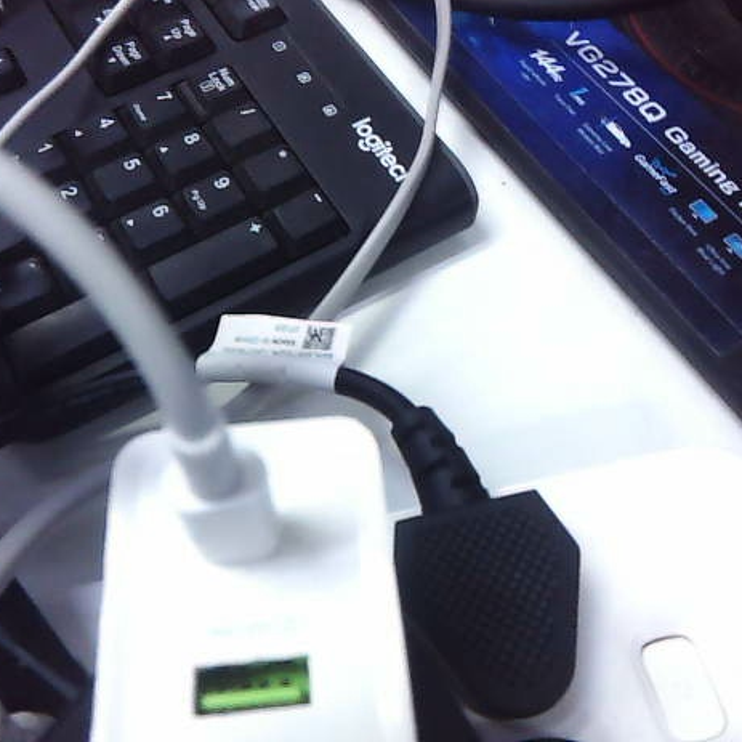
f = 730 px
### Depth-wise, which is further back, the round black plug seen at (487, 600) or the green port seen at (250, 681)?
the round black plug

